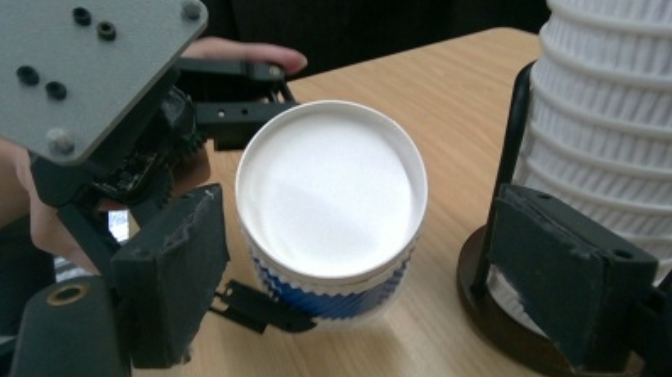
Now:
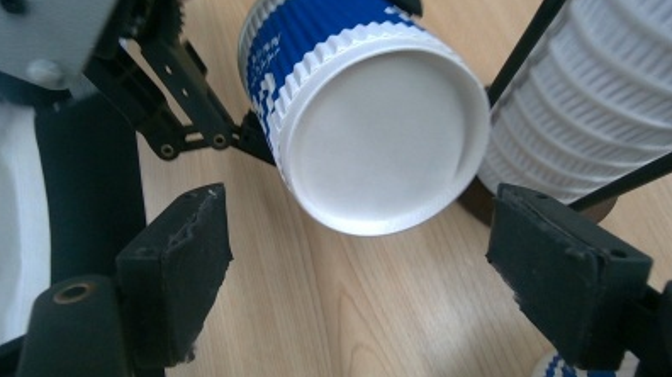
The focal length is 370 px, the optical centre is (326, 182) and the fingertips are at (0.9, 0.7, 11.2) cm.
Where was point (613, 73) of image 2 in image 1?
[599, 170]
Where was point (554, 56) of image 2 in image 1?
[536, 171]
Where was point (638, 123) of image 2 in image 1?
[650, 211]
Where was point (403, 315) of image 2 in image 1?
out of view
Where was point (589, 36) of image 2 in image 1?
[560, 145]
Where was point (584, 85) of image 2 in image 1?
[577, 188]
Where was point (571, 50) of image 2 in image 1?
[550, 161]
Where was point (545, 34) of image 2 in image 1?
[520, 156]
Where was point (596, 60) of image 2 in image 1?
[577, 163]
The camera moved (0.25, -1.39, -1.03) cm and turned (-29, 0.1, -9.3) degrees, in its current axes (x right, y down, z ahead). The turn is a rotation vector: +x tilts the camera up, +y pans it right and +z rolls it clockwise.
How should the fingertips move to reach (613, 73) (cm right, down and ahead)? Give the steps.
Same point in image 1: (599, 170)
Lens distortion: small
Corrected for the turn = (599, 170) rotated by (29, -0.1, 9.3) degrees = (647, 17)
Shift in y = 17 - 73 = -56 px
Pixels from centre = 17 - 182 = -165 px
Depth = (focal length × move down - pixels from centre × move ahead) / shift = (370 × (-1.39) - (-165) × (-1.03)) / (-56) = (-514.3 - 169.95) / (-56) = -684.25 / (-56) = 12.2 cm
Right of the camera = (x - centre x) × depth / focal length = (613 - 326) × 12.2 / 370 = 9.5 cm
Down from the camera = (y - centre y) × depth / focal length = (73 - 182) × 12.2 / 370 = -3.6 cm
Offset = (right, down, depth) - fingertips = (9.5, -3.6, 12.2) - (0.9, 0.7, 11.2) = (8.6, -4.3, 1.0) cm
Between the fingers? no
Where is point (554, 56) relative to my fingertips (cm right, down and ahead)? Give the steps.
Same point in image 1: (536, 171)
Lens distortion: small
Corrected for the turn = (536, 171) rotated by (29, -0.1, 9.3) degrees = (578, 6)
Shift in y = 6 - 56 = -50 px
Pixels from centre = 6 - 182 = -176 px
Depth = (focal length × move down - pixels from centre × move ahead) / shift = (370 × (-1.39) - (-176) × (-1.03)) / (-50) = (-514.3 - 181.28) / (-50) = -695.58 / (-50) = 13.9 cm
Right of the camera = (x - centre x) × depth / focal length = (554 - 326) × 13.9 / 370 = 8.6 cm
Down from the camera = (y - centre y) × depth / focal length = (56 - 182) × 13.9 / 370 = -4.7 cm
Offset = (right, down, depth) - fingertips = (8.6, -4.7, 13.9) - (0.9, 0.7, 11.2) = (7.7, -5.4, 2.7) cm
Between the fingers? no
